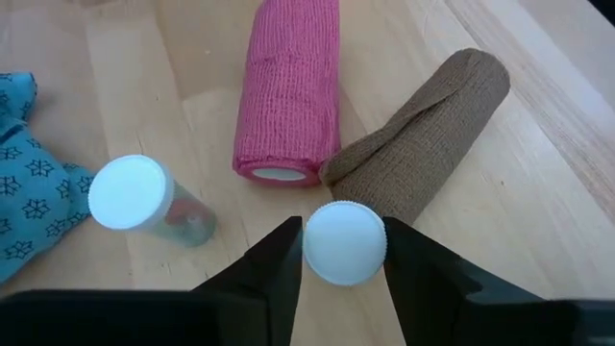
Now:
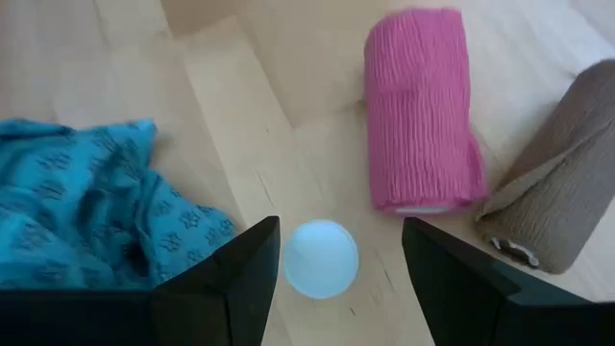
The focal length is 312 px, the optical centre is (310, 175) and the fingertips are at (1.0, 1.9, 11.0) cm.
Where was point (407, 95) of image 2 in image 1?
[270, 63]
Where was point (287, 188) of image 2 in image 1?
[166, 155]
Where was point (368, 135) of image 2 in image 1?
[240, 103]
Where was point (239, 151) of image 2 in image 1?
[125, 117]
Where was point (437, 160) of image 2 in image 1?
[287, 120]
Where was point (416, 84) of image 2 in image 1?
[279, 52]
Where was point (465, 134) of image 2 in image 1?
[321, 100]
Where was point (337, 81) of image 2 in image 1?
[234, 62]
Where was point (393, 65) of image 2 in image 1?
[265, 37]
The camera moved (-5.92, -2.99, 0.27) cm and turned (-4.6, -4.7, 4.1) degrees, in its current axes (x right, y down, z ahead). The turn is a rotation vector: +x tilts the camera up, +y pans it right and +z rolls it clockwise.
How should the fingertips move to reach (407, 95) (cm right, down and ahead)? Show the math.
Same point in image 1: (270, 63)
Lens distortion: small
Without the rotation = (270, 63) rotated by (4.6, 4.7, -4.1) degrees = (286, 37)
Shift in x = 286 - 407 = -121 px
Pixels from centre = 286 - 310 = -24 px
Depth = (focal length * move right - pixels from centre * move ahead) / shift = (312 * (-5.92) - (-24) * 0.27) / (-121) = (-1847.04 - (-6.48)) / (-121) = -1840.56 / (-121) = 15.2 cm
Right of the camera = (x - centre x) * depth / focal length = (407 - 310) * 15.2 / 312 = 4.7 cm
Down from the camera = (y - centre y) * depth / focal length = (95 - 175) * 15.2 / 312 = -3.9 cm
Offset = (right, down, depth) - fingertips = (4.7, -3.9, 15.2) - (1.0, 1.9, 11.0) = (3.7, -5.8, 4.2) cm
Is that point where the fingertips would close? no
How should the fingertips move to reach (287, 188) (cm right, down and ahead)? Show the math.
Same point in image 1: (166, 155)
Lens distortion: small
Without the rotation = (166, 155) rotated by (4.6, 4.7, -4.1) degrees = (193, 140)
Shift in x = 193 - 287 = -94 px
Pixels from centre = 193 - 310 = -117 px
Depth = (focal length * move right - pixels from centre * move ahead) / shift = (312 * (-5.92) - (-117) * 0.27) / (-94) = (-1847.04 - (-31.59)) / (-94) = -1815.45 / (-94) = 19.3 cm
Right of the camera = (x - centre x) * depth / focal length = (287 - 310) * 19.3 / 312 = -1.4 cm
Down from the camera = (y - centre y) * depth / focal length = (188 - 175) * 19.3 / 312 = 0.8 cm
Offset = (right, down, depth) - fingertips = (-1.4, 0.8, 19.3) - (1.0, 1.9, 11.0) = (-2.4, -1.1, 8.3) cm
Is that point where the fingertips would close? no
